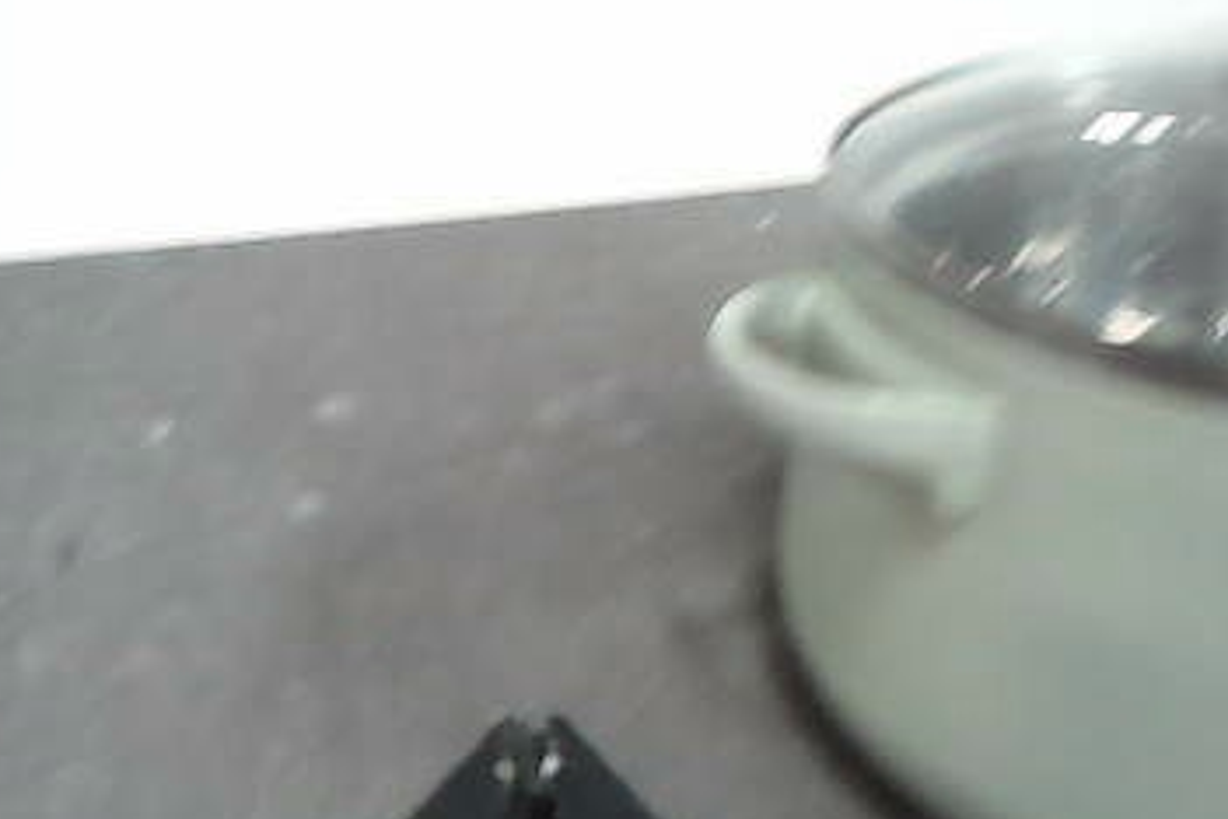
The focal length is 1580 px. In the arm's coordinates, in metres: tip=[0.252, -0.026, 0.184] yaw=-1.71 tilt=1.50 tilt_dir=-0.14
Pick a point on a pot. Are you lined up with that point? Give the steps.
Pot: pixel (1170, 663)
Spot straight below the gripper: below the picture
Gap right in the picture ~ 0.119 m
Gap up in the picture ~ 0.146 m
Picture right, in the arm's axes = (cos(yaw), sin(yaw)) = (cos(-1.71), sin(-1.71)) = (-0.139, -0.990)
Picture up, in the arm's axes = (-sin(yaw), cos(yaw)) = (0.990, -0.139)
Move = gap right * picture right + gap up * picture up = 0.119 * (-0.139, -0.990) + 0.146 * (0.990, -0.139) = (0.128, -0.138) m
Target = tip + move = (0.252, -0.026) + (0.128, -0.138) = (0.380, -0.164) m
Length of the move = sqrt(0.128**2 + (-0.138)**2) = 0.188 m
Lined up (within 0.02 m)? 0.188 >= 0.02, so no
